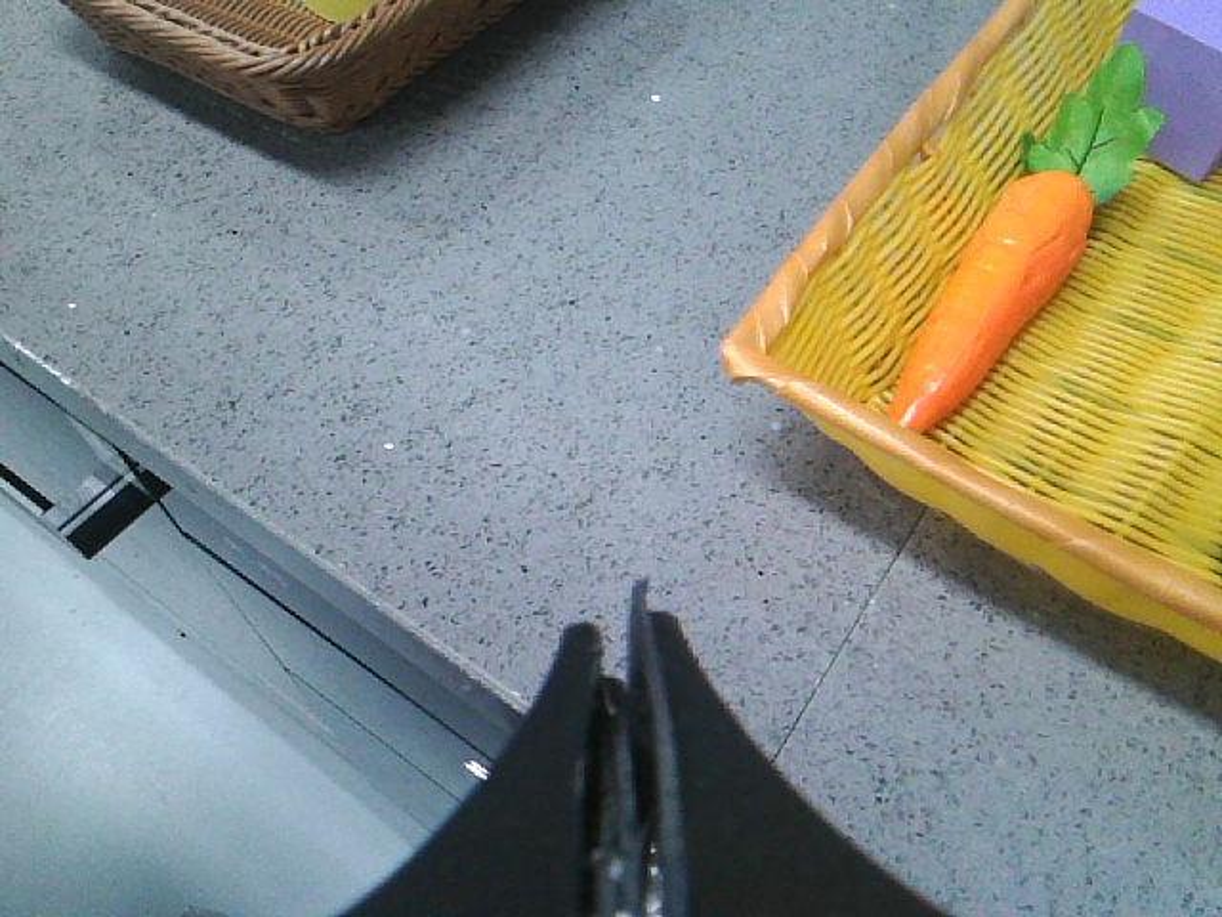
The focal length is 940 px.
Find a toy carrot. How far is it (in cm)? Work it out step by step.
Position in the image: (1028, 243)
Edges: (987, 216), (1071, 268)
Apparent span = √((1071 - 987)² + (268 - 216)²) = 99 px
Physical span ≈ 3.7 cm
Depth = focal length × physical span / apparent span = 940 × 3.7 / 99 = 35.1 cm
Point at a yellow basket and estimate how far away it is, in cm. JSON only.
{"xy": [1079, 463], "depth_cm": 33.6}
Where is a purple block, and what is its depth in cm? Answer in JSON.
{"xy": [1177, 33], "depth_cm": 37.9}
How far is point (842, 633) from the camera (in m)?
0.31
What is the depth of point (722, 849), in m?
0.07
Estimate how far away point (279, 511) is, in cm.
34.0
